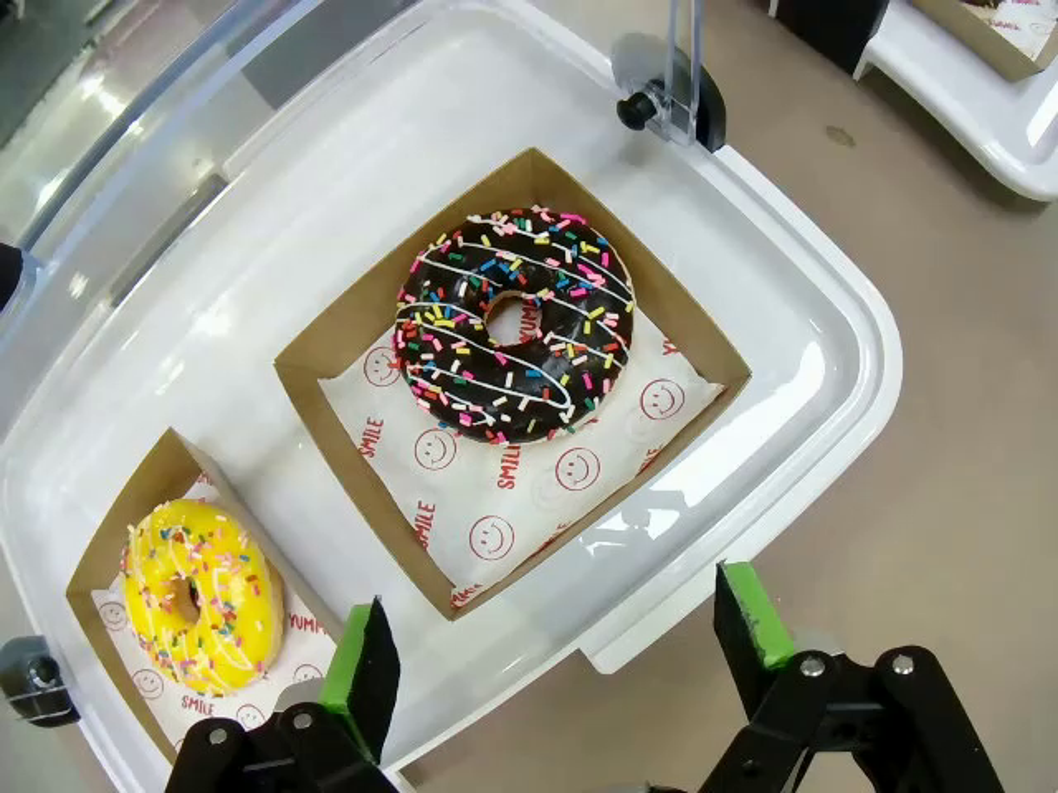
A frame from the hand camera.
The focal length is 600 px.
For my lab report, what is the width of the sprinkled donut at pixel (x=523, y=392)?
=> Roughly 3.4 in.
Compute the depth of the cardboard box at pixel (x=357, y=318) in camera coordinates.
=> Roughly 9.6 in.
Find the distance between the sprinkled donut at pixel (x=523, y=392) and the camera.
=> Roughly 8.2 in.
